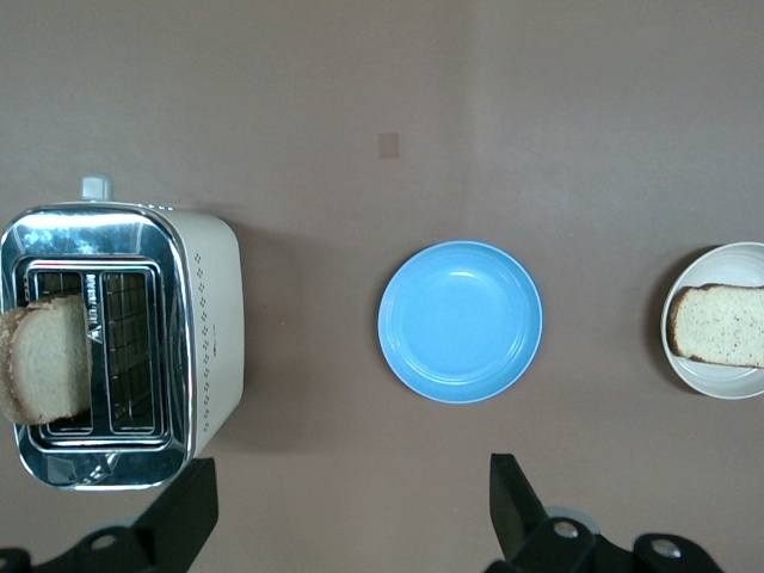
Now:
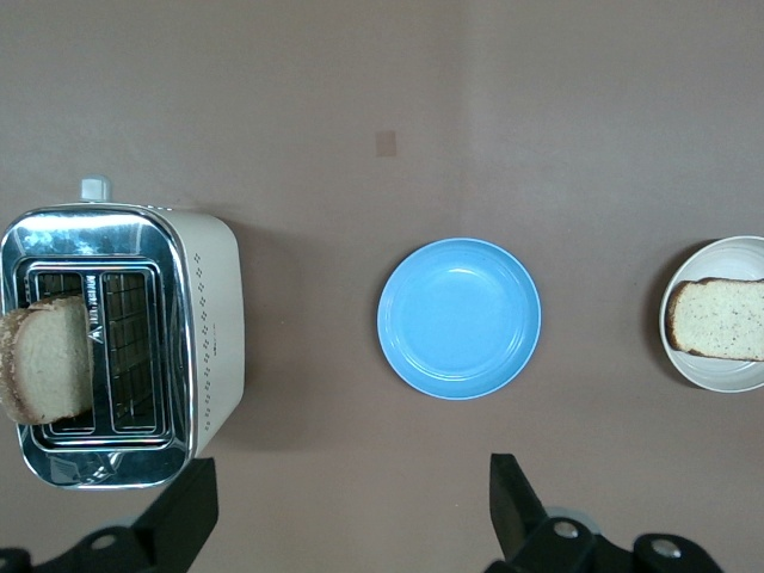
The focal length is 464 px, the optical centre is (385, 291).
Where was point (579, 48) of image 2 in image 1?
[583, 52]
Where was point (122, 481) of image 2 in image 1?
[119, 482]
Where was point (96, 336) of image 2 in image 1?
[95, 335]
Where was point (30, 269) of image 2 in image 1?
[29, 267]
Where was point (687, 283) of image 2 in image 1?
[689, 289]
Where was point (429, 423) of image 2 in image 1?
[428, 426]
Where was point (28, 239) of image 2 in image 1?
[27, 237]
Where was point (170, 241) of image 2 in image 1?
[171, 241]
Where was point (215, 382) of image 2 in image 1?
[214, 383]
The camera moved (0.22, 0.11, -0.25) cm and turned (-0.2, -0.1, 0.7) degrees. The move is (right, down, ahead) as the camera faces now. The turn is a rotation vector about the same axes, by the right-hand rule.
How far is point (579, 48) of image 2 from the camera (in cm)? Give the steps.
Match in image 1: (583, 52)
Lens distortion: small
Corrected for the turn = (583, 52) rotated by (0.2, 0.1, -0.7) degrees = (581, 47)
Disparity in x = 581 − 579 = 2 px, too small to triangulate
Depth by eye ≈ 54.3 cm
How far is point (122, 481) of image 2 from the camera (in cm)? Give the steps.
Match in image 1: (119, 482)
Lens distortion: small
Corrected for the turn = (119, 482) rotated by (0.2, 0.1, -0.7) degrees = (123, 483)
Disparity in y = 483 − 481 = 2 px, too small to triangulate
Depth by eye ≈ 40.7 cm
